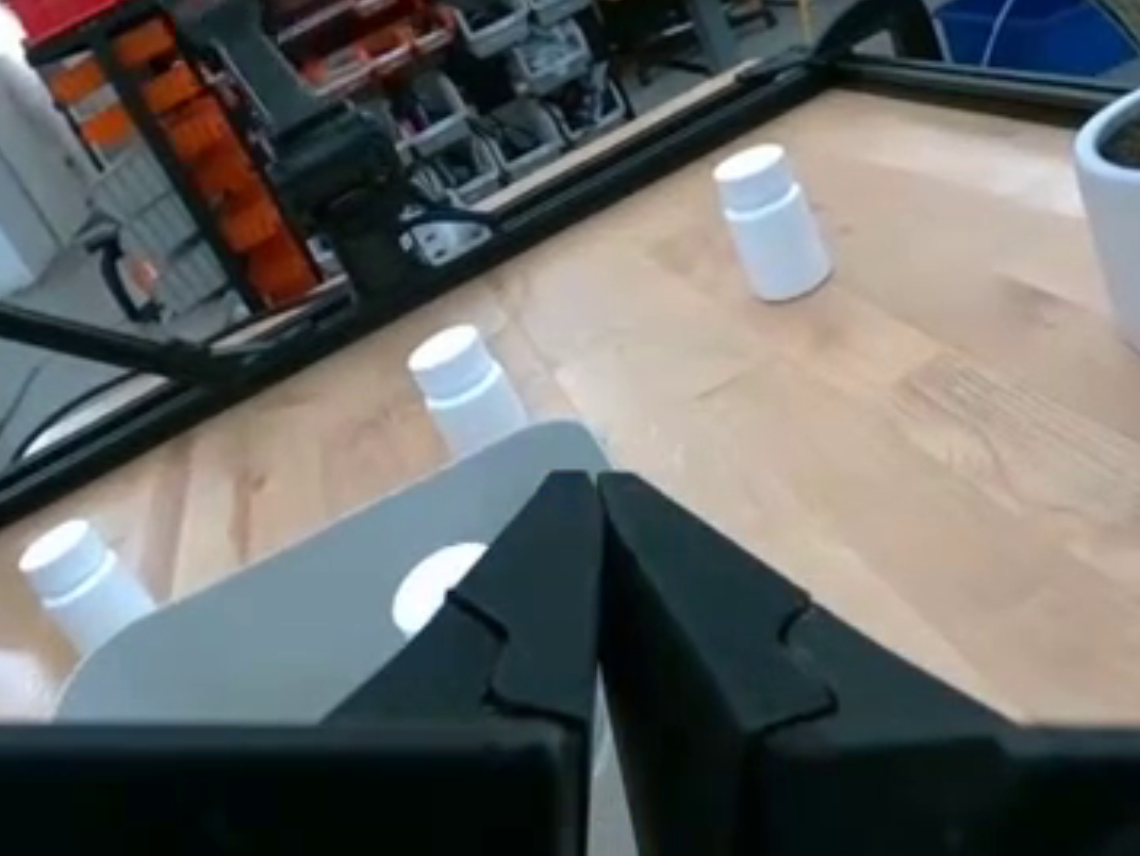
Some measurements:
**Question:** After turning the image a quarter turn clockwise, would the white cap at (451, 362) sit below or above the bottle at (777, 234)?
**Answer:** above

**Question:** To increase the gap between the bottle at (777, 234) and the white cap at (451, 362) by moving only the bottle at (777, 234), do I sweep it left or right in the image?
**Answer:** right

